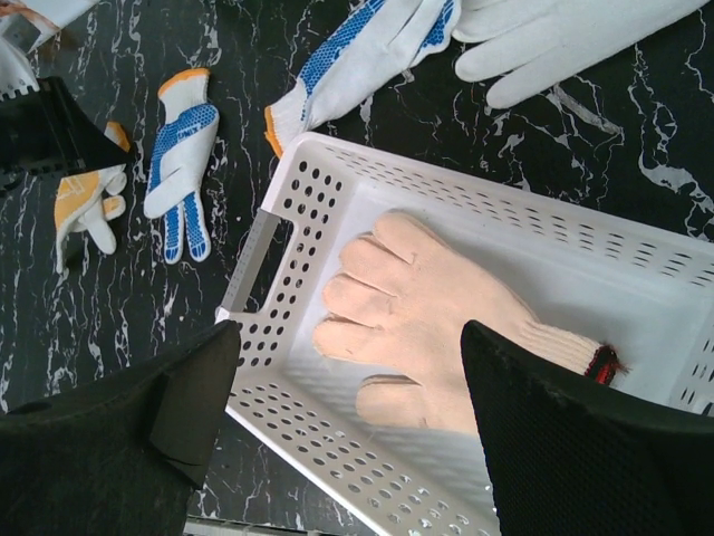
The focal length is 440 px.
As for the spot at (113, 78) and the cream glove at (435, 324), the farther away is the spot at (113, 78).
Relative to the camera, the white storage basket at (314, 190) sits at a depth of 14 inches.
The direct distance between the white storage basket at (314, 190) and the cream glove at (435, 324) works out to 5 inches.
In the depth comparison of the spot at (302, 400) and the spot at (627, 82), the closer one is the spot at (627, 82).
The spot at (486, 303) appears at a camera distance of 12 inches.
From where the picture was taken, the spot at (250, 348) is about 14 inches away.
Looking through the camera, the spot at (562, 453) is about 3 inches away.
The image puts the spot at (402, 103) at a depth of 15 inches.
